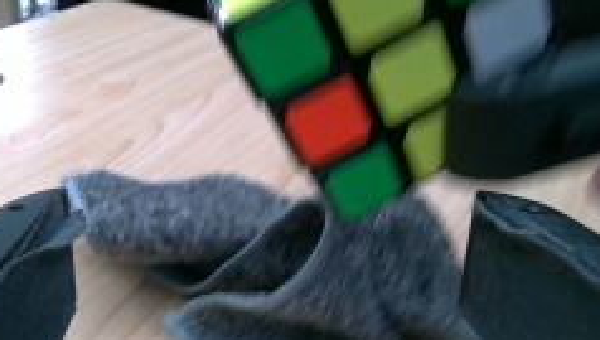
Could you tell me how far apart the cube at (361, 36) and the cloth at (361, 338) really are?
Approx. 142 millimeters.
Measure how far the point at (591, 91) and the point at (538, 59) are from each other.
Approx. 11 millimeters.
the point at (591, 91) or the cloth at (361, 338) nearer to camera
The point at (591, 91).
